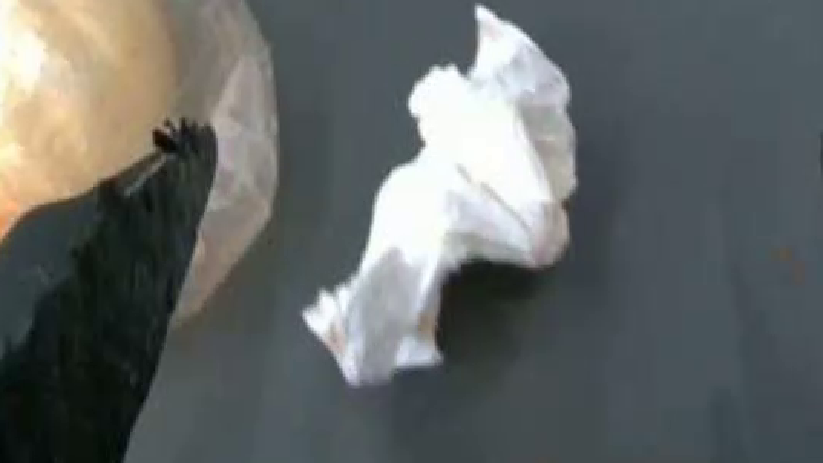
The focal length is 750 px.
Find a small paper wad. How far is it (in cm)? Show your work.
Location: (457, 190)
Edges: (385, 179), (554, 262)
Span in the image = sqrt((554 - 385)**2 + (262 - 179)**2) = 188 px
Actual span ~ 3.7 cm
Depth = focal length * actual span / span in the image = 750 * 3.7 / 188 = 14.8 cm
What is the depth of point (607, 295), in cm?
16.3
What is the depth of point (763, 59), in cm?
19.4
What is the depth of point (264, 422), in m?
0.16
